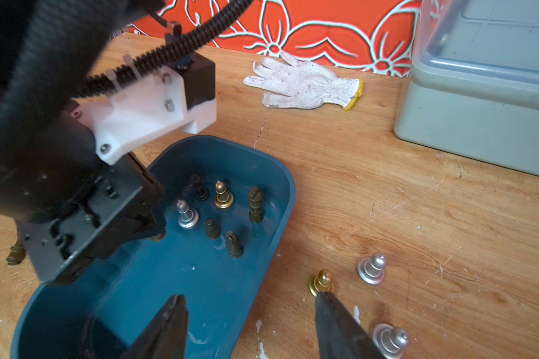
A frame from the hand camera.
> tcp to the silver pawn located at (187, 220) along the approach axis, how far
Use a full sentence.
Measured along the approach axis, the fingertips are short of the silver pawn located at (187, 220) by 0.162 m.
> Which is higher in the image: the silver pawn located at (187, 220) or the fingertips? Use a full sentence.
In the image, the silver pawn located at (187, 220) appears higher than the fingertips.
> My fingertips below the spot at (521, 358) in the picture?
No.
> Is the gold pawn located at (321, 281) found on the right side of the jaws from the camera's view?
yes
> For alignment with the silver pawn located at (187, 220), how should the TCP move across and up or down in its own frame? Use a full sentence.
The sideways and vertical offset from the gripper's axis to the silver pawn located at (187, 220) is 0.078 m to the left and 0.084 m down.
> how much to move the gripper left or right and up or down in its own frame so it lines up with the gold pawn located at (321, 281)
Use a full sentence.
The in-plane displacement from the gripper axis to the gold pawn located at (321, 281) amounts to 0.062 m to the right and 0.085 m down.
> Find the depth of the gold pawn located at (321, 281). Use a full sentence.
The scene depth at the gold pawn located at (321, 281) is 0.207 m.
